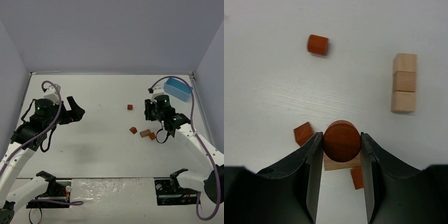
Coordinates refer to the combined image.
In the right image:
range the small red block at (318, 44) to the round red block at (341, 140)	20.5 centimeters
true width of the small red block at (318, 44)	3.4 centimeters
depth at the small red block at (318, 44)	29.0 centimeters
